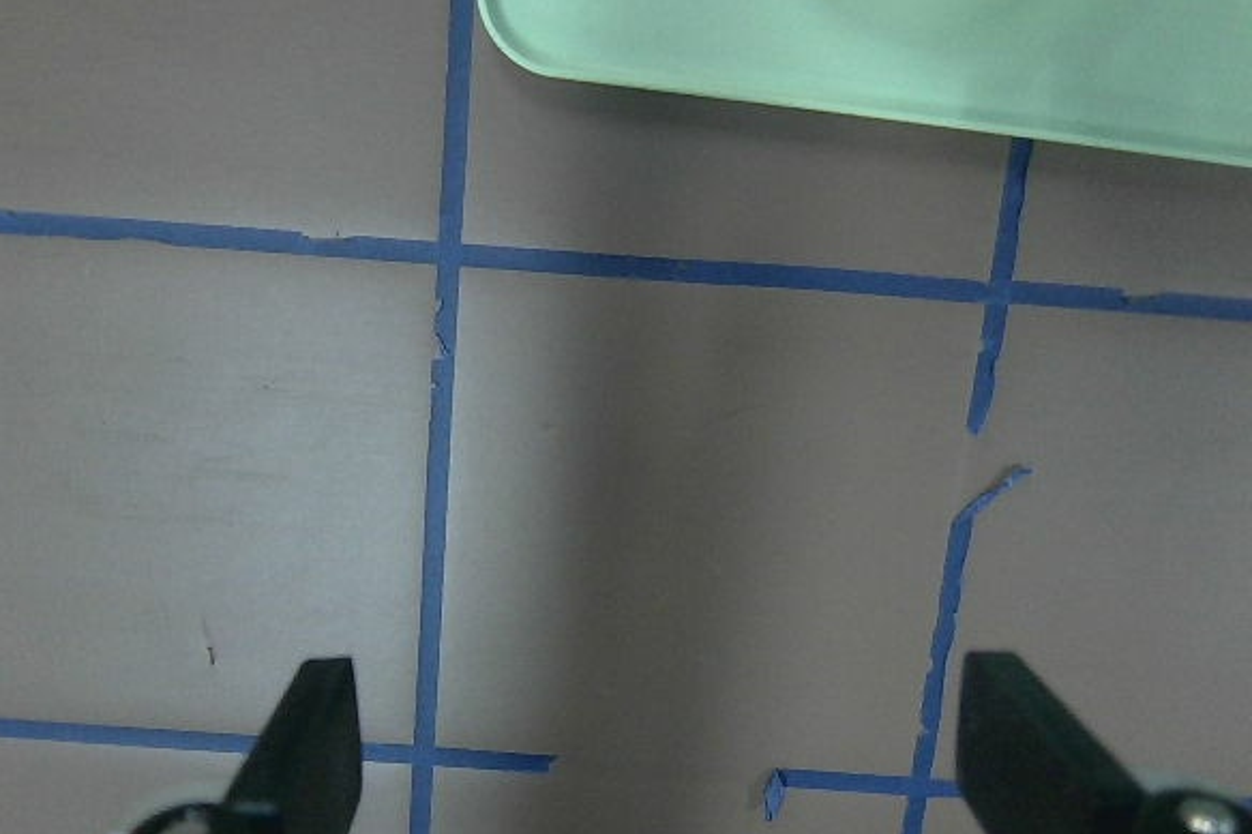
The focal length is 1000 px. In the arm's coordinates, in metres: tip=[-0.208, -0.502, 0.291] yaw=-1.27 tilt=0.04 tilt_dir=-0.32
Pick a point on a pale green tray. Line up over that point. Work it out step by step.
Pale green tray: pixel (1120, 54)
Going straight down, the gripper lands at: (611, 411)
Offset right in the image ≈ 0.210 m
Offset up in the image ≈ 0.144 m
Image right, in the arm's axes = (cos(yaw), sin(yaw)) = (cos(-1.27), sin(-1.27)) = (0.296, -0.955)
Image up, in the arm's axes = (-sin(yaw), cos(yaw)) = (0.955, 0.296)
Move = offset right * image right + offset up * image up = 0.210 * (0.296, -0.955) + 0.144 * (0.955, 0.296) = (0.200, -0.158) m
Target = tip + move = (-0.208, -0.502) + (0.200, -0.158) = (-0.008, -0.660) m
Distance to move = sqrt(0.200^2 + (-0.158)^2) = 0.255 m
Lined up already (within 0.02 m)? 0.255 >= 0.02, so no
